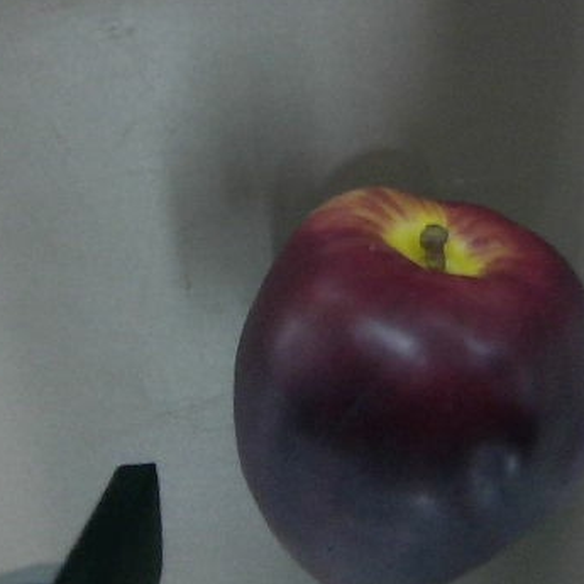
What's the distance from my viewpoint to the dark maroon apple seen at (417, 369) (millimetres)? Roughly 141 mm.
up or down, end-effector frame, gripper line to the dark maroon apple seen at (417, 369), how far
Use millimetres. 28 mm up.
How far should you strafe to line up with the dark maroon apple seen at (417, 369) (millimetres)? 3 mm to the right.
